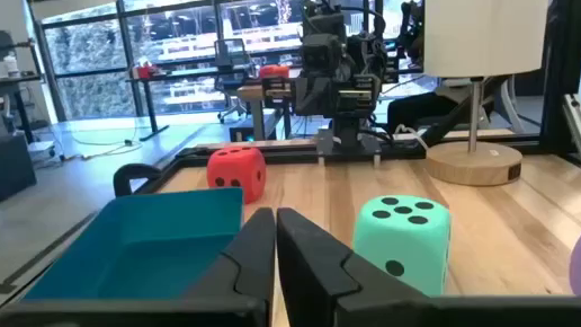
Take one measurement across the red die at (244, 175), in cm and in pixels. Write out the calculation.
Real size ≈ 10.0 cm
Opposite edges: (207, 175), (265, 175)
Apparent size = 265 − 207 = 58 px
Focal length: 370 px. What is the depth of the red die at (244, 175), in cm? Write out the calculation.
Distance = focal length × real size ÷ apparent size = 370 × 10.0 ÷ 58 = 63.8 cm
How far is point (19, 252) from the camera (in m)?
2.289
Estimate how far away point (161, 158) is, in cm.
372.9
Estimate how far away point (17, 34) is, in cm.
457.6
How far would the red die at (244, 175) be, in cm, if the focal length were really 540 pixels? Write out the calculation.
Distance = focal length × real size ÷ apparent size = 540 × 10.0 ÷ 58 = 93.1 cm
